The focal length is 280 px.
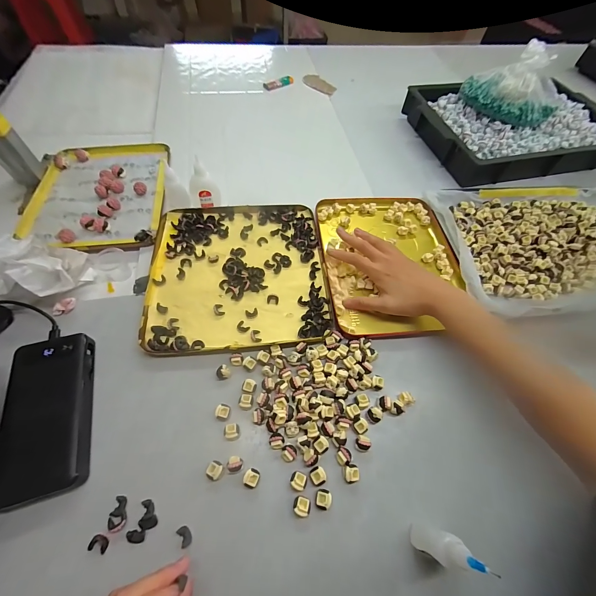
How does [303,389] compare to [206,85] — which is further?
[206,85]

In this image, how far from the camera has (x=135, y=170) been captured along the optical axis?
0.513m

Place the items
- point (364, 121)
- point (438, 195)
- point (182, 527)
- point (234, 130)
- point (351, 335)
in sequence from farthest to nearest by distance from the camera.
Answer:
point (364, 121), point (234, 130), point (438, 195), point (351, 335), point (182, 527)

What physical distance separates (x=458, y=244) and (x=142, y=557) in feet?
1.724

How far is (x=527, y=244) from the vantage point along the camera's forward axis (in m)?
0.455

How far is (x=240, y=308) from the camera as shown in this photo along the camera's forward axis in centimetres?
38.2

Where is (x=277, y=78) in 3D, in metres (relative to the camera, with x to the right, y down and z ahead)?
(-0.054, -0.570, 0.732)

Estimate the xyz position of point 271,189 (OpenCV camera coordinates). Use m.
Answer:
(-0.050, -0.202, 0.524)

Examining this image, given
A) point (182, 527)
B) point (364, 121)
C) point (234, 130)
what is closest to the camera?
point (182, 527)

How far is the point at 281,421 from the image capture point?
297 millimetres

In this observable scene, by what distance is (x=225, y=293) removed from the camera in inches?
15.50

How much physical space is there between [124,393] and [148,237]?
225 mm

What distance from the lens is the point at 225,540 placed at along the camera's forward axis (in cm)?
26.0

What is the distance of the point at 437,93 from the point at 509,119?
0.165m

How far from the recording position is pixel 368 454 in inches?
11.97

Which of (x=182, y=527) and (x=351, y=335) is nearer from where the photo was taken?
(x=182, y=527)

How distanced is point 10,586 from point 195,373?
21.8 centimetres

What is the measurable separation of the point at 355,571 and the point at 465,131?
2.309ft

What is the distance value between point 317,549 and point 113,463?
0.713 feet

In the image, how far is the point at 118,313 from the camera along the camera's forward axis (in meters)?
0.371

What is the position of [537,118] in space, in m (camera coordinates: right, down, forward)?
(0.463, -0.348, 0.547)

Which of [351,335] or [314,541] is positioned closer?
[314,541]

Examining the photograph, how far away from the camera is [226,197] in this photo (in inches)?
19.32
